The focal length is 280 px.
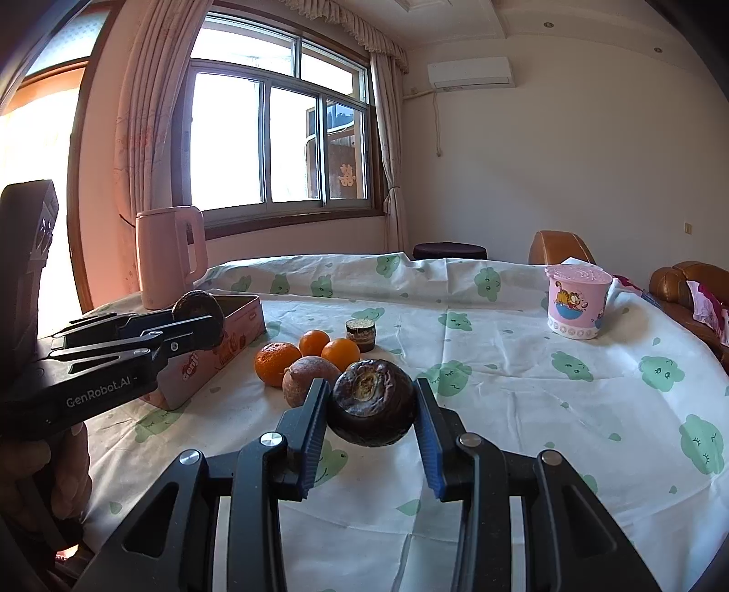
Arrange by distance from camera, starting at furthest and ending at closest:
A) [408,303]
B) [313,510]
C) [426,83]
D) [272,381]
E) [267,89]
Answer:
1. [426,83]
2. [267,89]
3. [408,303]
4. [272,381]
5. [313,510]

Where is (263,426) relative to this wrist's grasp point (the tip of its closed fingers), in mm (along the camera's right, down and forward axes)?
(-82, 51, 66)

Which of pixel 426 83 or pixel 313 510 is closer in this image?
pixel 313 510

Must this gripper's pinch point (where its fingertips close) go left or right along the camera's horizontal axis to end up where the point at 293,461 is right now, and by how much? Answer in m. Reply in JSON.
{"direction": "left", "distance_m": 0.022}

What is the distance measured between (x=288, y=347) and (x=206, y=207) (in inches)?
54.47

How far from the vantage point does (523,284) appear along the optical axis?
0.404 m

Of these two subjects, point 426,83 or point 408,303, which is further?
point 426,83

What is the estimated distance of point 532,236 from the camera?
6.690ft

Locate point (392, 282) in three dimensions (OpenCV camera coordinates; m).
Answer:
(0.040, -0.053, 0.462)

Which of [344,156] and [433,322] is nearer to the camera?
[433,322]

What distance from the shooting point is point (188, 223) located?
48.9 cm

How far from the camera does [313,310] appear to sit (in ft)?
1.413

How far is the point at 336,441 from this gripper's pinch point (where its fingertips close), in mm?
78

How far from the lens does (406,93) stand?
6.946 ft

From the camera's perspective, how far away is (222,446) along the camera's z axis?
0.169 m

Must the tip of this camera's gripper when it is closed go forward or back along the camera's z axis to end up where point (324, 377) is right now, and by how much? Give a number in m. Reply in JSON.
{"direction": "forward", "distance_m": 0.061}

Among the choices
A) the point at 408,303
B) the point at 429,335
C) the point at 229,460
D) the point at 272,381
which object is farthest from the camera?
the point at 408,303

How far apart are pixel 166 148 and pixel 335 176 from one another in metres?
1.349

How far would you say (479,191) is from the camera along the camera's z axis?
216.7 centimetres

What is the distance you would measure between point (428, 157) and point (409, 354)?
2567 millimetres

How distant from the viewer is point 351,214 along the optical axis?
205.7 cm

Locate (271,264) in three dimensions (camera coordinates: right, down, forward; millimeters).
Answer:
(-197, -102, 546)

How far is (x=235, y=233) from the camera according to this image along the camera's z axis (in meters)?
1.318

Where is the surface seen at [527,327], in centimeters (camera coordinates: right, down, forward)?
(22.0, 1.8, 34.0)

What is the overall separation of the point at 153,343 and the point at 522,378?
289 millimetres

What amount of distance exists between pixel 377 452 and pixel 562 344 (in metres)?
0.273

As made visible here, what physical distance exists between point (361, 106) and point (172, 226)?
7.324ft
